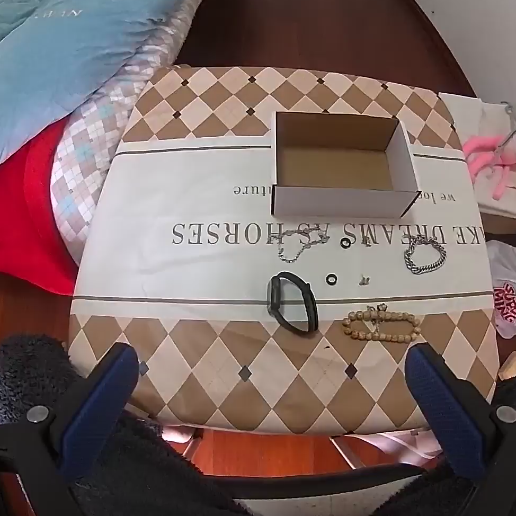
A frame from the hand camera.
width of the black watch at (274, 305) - 5.5cm.
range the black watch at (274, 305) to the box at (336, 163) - 22.2cm.
